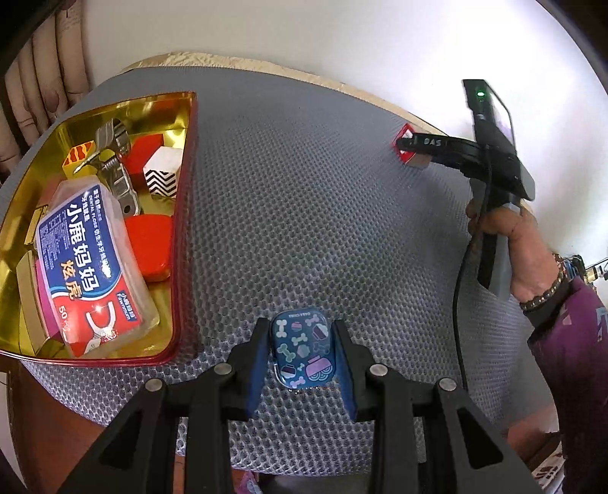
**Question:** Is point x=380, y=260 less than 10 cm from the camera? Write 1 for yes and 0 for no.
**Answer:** 0

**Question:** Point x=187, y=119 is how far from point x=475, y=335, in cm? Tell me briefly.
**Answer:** The distance separating point x=475, y=335 and point x=187, y=119 is roughly 37.7 cm.

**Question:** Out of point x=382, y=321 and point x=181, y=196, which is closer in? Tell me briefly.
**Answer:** Between point x=382, y=321 and point x=181, y=196, the lens is nearest to point x=181, y=196.

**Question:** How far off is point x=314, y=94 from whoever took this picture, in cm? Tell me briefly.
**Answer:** From where the picture was taken, point x=314, y=94 is about 31.0 cm away.

